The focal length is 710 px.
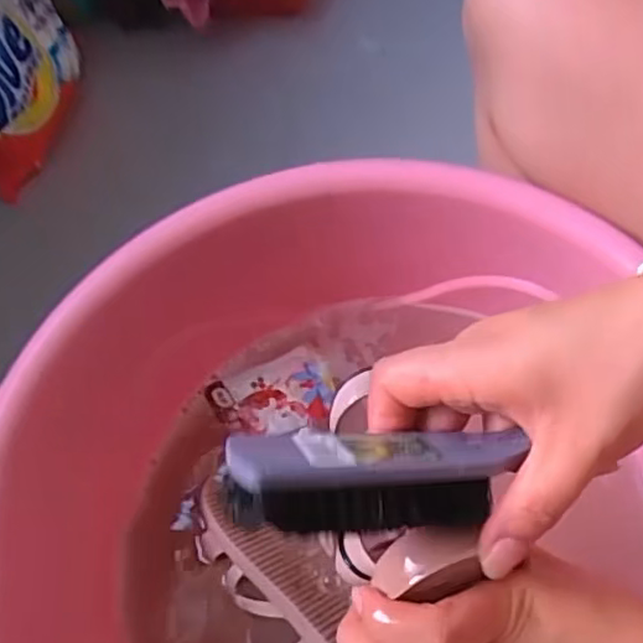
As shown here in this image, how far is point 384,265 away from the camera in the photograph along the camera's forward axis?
1.764ft

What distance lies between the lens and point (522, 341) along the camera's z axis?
0.818 ft

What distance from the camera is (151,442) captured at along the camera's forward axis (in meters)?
0.554

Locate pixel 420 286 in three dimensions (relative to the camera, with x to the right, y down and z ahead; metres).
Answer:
(0.079, -0.024, 0.549)

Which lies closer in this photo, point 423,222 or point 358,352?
point 423,222

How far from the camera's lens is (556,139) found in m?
0.435

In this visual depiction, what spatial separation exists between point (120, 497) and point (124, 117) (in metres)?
0.867

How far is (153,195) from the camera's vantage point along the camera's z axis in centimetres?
129.5

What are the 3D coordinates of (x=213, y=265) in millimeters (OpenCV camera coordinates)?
(-68, -34, 509)

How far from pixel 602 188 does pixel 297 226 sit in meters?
0.202

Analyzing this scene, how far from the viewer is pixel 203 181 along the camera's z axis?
4.468 ft

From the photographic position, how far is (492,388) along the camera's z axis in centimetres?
24.9

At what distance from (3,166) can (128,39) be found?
11.16 inches

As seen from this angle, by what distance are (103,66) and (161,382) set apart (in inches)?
32.77

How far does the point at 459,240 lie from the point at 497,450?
25.9 centimetres

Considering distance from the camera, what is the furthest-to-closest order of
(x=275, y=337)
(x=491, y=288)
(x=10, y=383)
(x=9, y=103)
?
(x=9, y=103) > (x=275, y=337) > (x=491, y=288) > (x=10, y=383)

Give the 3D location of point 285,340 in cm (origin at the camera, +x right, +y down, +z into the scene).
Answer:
(-2.4, 1.8, 57.3)

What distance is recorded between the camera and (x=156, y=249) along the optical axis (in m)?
0.484

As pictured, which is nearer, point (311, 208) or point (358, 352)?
point (311, 208)

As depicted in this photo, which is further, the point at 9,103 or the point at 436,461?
the point at 9,103

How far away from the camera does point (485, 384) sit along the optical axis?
25.0 cm

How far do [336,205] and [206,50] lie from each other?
2.942ft

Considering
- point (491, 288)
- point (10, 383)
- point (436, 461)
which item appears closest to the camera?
point (436, 461)
